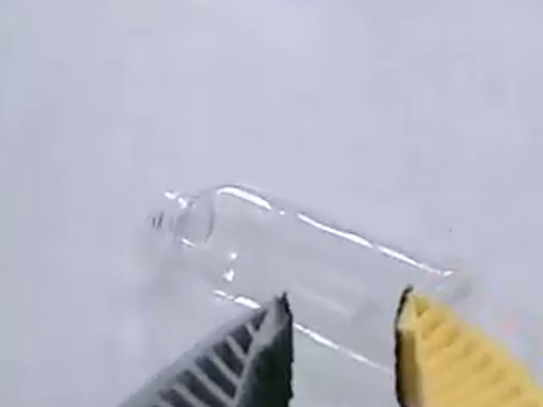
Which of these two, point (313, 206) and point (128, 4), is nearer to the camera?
point (313, 206)

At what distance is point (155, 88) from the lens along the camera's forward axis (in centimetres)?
35.3

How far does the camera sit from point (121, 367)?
258mm

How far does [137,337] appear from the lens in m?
0.264

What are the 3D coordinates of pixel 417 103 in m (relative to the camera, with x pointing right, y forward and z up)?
(0.057, 0.292, 0.039)

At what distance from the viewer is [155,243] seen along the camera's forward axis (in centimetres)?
29.0

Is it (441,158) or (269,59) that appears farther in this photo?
(269,59)

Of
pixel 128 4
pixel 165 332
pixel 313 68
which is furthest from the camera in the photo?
pixel 128 4

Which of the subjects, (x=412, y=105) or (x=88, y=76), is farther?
(x=88, y=76)

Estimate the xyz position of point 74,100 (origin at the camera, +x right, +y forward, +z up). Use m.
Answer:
(-0.093, 0.368, 0.049)

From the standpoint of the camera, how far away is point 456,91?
289 millimetres

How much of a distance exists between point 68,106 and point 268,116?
0.107 meters

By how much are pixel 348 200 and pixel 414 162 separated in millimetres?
28

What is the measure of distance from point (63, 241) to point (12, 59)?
14.6cm

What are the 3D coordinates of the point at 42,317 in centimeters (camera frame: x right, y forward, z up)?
(-8.2, 28.5, -4.1)

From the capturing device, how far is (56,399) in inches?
10.21

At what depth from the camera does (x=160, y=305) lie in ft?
0.886

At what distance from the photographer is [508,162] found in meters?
0.258

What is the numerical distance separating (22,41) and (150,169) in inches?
5.82

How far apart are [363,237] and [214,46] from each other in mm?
146

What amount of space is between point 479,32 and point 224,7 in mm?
134

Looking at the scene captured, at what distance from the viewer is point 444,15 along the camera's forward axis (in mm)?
321

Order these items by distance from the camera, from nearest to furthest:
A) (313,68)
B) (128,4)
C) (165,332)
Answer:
(165,332) → (313,68) → (128,4)
